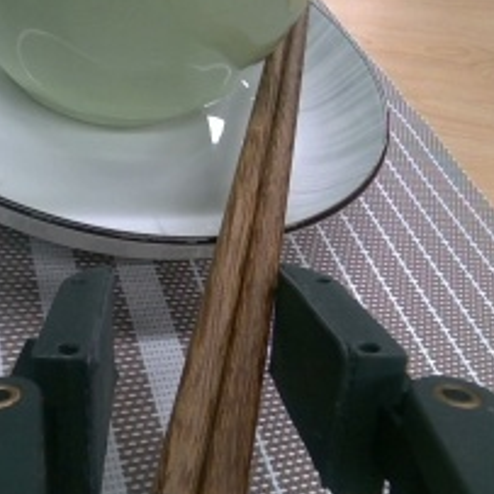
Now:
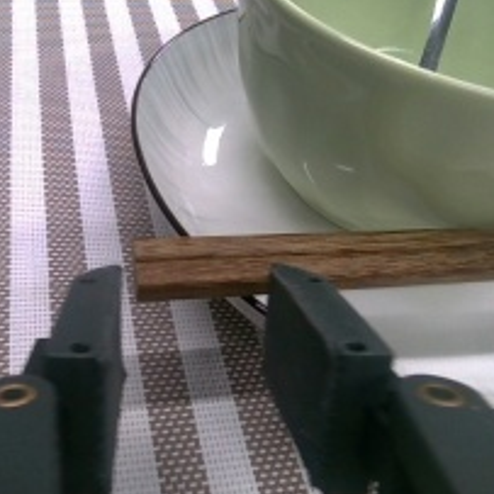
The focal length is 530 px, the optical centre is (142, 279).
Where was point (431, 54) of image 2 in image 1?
out of view
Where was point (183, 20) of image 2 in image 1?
out of view
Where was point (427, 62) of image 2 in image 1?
out of view
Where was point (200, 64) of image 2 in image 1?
out of view
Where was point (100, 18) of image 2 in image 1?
out of view
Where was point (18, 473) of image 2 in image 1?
on the gripper
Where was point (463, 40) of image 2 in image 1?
out of view
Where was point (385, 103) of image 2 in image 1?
out of view
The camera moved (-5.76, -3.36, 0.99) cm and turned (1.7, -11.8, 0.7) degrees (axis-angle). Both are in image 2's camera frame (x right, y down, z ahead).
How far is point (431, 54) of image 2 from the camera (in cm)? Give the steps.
Match in image 1: out of view, so can't triangulate
Depth ≈ 16.5 cm
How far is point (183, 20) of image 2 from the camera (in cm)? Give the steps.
Match in image 1: out of view, so can't triangulate
Depth ≈ 25.9 cm
